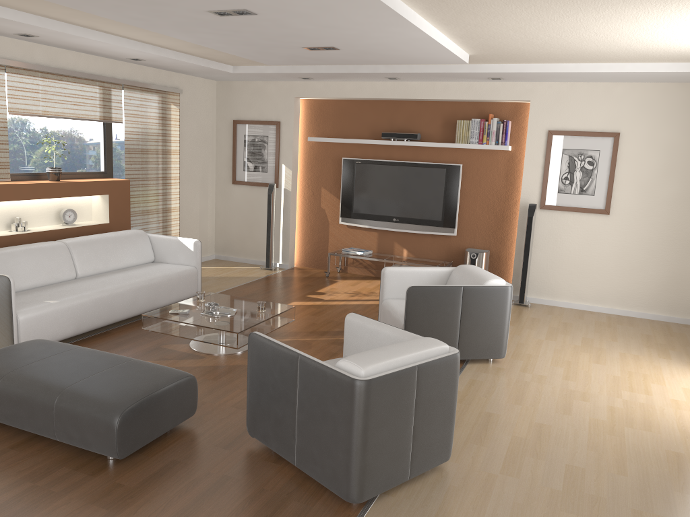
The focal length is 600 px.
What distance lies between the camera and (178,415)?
343 centimetres

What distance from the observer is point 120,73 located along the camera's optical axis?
6.67 m

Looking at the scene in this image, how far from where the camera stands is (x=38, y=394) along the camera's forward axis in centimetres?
319

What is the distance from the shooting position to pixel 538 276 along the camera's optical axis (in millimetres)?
6968

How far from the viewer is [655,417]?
4.01 meters

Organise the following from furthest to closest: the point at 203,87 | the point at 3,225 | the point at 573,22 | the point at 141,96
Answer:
the point at 203,87
the point at 141,96
the point at 3,225
the point at 573,22

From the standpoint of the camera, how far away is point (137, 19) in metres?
4.28

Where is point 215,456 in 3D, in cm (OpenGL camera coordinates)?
(-70, -107, -323)

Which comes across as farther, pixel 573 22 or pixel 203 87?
pixel 203 87

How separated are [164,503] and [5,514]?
678 millimetres

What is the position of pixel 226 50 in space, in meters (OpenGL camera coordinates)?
(-1.09, 1.92, -5.50)

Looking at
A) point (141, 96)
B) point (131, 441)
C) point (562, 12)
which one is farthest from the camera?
point (141, 96)

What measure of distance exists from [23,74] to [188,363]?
3253mm

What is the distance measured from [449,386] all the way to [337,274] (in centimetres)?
505

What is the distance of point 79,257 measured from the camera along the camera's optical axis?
18.3 feet

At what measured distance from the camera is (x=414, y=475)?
9.92ft

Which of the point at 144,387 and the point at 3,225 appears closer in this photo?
the point at 144,387

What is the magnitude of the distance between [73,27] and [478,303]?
4102 mm

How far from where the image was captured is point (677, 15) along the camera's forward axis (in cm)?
373

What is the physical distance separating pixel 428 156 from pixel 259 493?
213 inches

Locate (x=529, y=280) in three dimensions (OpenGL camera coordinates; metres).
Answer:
(2.16, -0.26, -7.02)

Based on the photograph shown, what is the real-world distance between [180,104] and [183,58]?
1.31m

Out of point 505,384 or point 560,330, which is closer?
point 505,384
